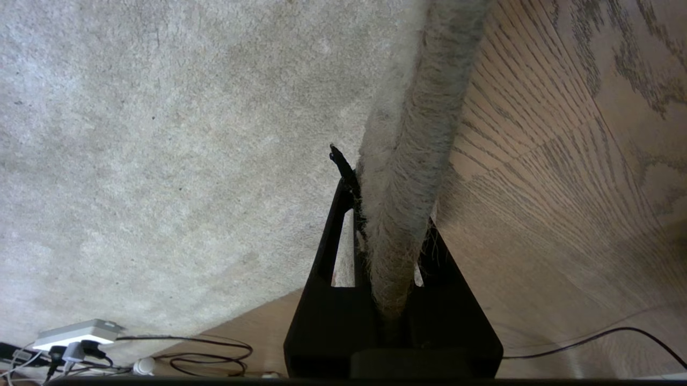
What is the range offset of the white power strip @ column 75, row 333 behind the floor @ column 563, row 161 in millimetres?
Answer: 372 millimetres
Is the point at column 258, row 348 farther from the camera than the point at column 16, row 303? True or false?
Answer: true
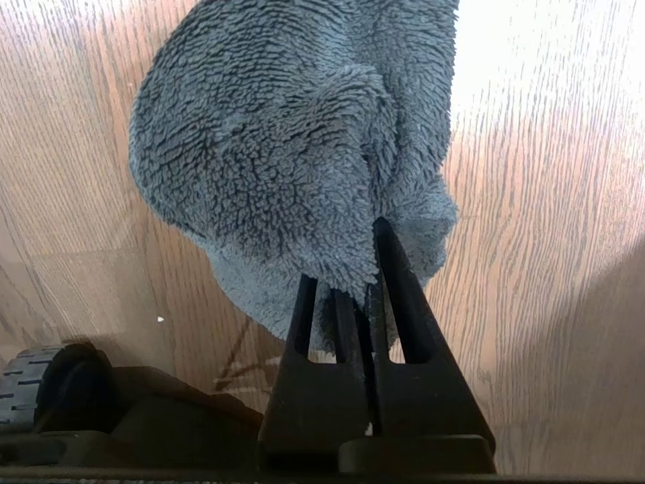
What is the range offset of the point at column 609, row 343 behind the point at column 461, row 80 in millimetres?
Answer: 132 millimetres
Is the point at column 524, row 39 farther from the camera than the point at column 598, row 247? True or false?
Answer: false
